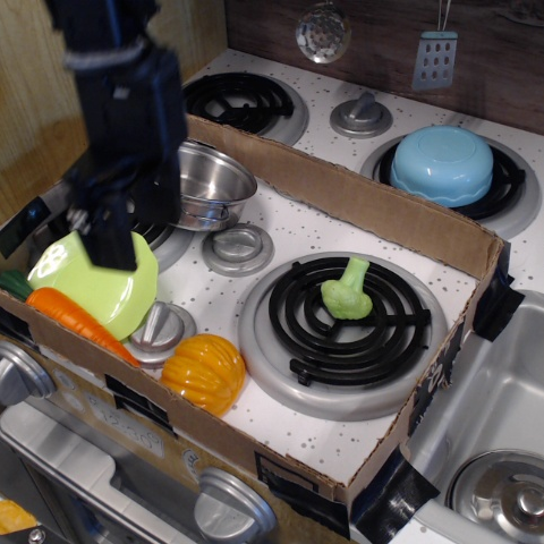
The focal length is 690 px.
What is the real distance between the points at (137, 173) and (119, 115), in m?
0.043
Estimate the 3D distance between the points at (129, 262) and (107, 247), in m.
0.016
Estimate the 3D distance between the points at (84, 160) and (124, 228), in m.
0.039
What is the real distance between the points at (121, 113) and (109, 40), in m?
0.035
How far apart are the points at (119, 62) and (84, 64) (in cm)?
1.6
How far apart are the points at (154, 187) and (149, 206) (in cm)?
1.5
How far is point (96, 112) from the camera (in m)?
0.344
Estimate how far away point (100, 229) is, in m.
0.350
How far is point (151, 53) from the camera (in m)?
0.332
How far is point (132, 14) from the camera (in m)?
0.325
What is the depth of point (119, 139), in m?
0.348
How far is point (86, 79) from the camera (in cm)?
33.5
